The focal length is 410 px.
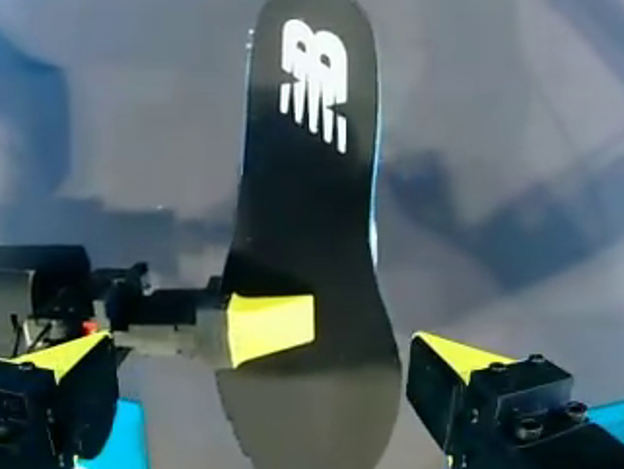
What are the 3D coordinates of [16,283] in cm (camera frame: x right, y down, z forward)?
(-11.0, 2.2, 12.5)

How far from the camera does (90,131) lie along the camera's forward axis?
15.72 inches

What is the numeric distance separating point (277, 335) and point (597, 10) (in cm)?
53.0

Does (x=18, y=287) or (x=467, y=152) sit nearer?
(x=18, y=287)

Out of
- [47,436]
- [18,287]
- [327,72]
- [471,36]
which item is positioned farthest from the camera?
[471,36]

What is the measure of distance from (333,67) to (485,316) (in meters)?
0.350

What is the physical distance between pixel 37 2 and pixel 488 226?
604 millimetres

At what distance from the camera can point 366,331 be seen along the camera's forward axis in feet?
0.560

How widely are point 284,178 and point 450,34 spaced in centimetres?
32.4

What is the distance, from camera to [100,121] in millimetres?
398

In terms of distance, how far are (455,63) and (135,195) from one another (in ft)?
1.204

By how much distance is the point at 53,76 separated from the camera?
39.1 centimetres

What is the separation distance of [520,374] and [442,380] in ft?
0.074

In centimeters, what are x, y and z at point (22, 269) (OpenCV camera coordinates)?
(-11.0, 1.7, 13.0)

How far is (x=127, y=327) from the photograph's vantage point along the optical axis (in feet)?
0.475

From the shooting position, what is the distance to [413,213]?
404mm

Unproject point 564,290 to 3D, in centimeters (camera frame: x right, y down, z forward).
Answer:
(29.5, 7.3, 41.2)

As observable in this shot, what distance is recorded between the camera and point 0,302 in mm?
125

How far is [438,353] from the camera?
0.312 feet

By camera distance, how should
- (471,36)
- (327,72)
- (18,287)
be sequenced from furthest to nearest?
(471,36), (327,72), (18,287)

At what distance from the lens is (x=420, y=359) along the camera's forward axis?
0.345ft

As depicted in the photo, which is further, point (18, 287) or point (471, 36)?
point (471, 36)
